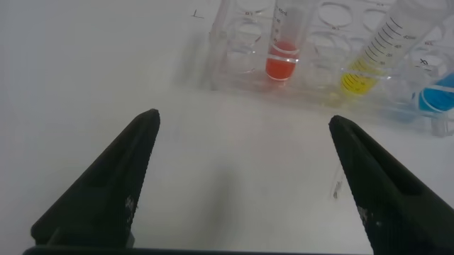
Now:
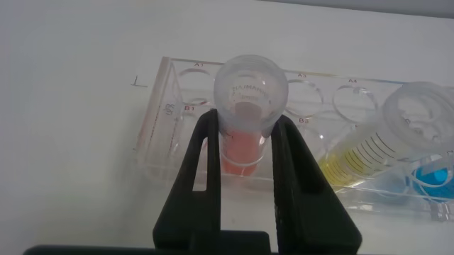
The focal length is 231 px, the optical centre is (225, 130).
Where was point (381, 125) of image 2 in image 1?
[394, 11]
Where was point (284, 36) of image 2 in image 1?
out of view
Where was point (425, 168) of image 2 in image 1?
[430, 82]
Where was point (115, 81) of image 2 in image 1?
[177, 12]
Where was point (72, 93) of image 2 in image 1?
[143, 18]
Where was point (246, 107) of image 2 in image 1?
out of view
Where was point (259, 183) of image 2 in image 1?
[290, 93]
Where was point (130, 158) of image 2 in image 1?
[189, 67]
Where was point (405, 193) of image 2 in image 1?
[412, 112]
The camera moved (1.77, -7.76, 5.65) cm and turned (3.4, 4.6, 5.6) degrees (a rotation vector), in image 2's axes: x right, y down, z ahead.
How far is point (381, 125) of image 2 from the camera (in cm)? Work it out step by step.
Same point in image 1: (394, 11)
Lens distortion: small
Corrected for the turn = (394, 11) rotated by (-3.4, -4.6, -5.6) degrees = (352, 20)
Shift in y = 20 − 125 = -105 px
Pixels from centre = 20 − 130 = -110 px
Depth = (focal length × move down − pixels from centre × move ahead) / shift = (231 × (-7.76) − (-110) × 5.65) / (-105) = (-1792.56 − (-621.5)) / (-105) = -1171.06 / (-105) = 11.2 cm
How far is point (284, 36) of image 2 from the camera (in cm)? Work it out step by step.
Same point in image 1: out of view, so can't triangulate
Estimated depth ≈ 28.5 cm
